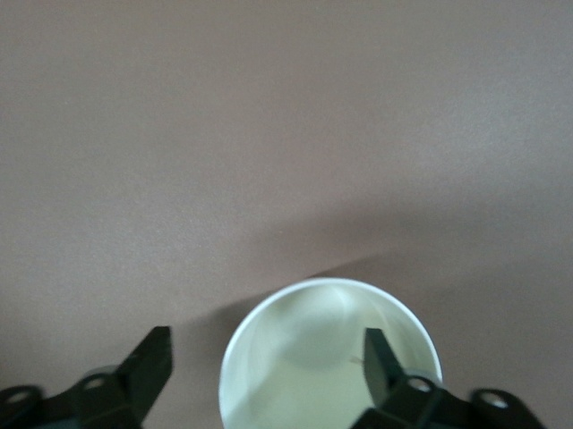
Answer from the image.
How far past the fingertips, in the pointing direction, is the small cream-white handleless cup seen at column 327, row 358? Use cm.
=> about 3.3 centimetres
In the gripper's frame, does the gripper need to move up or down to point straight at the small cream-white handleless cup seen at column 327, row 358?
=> down
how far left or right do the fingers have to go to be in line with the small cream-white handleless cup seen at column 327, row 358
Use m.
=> right: 0.032 metres
